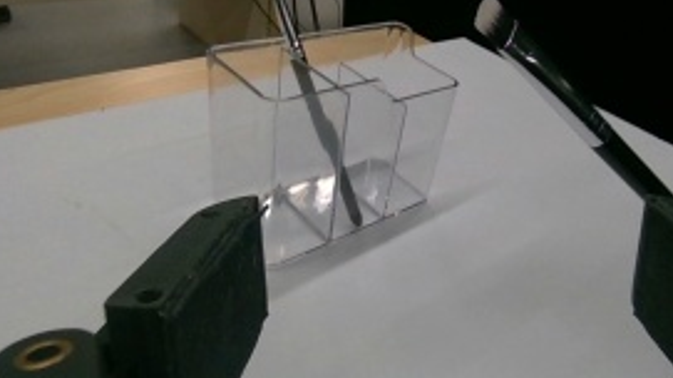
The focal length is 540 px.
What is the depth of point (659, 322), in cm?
9.2
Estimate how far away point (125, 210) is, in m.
0.30
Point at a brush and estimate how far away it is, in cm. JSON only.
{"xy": [497, 28], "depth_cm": 11.9}
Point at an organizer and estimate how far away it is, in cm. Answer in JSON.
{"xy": [326, 125], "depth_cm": 25.4}
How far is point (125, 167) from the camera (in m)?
0.33
